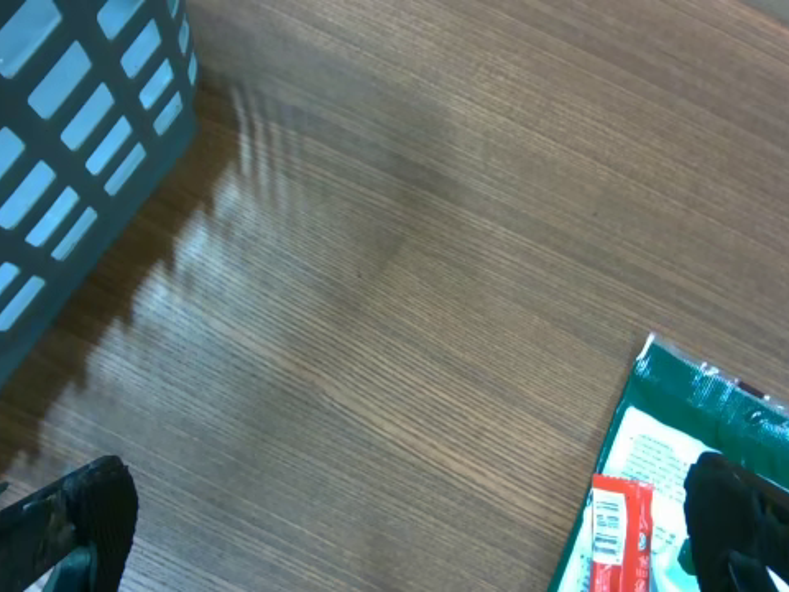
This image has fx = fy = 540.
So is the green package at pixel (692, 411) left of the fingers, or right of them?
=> Right
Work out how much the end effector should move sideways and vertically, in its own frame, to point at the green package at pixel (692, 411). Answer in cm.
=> Right 15.4 cm; down 11.4 cm
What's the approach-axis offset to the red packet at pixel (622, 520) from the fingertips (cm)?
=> 12.5 cm
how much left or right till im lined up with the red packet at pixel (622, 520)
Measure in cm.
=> Right 10.8 cm
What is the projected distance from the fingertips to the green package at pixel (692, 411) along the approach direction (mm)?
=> 165 mm
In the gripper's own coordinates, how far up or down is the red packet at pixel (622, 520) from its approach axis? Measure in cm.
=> Down 15.2 cm
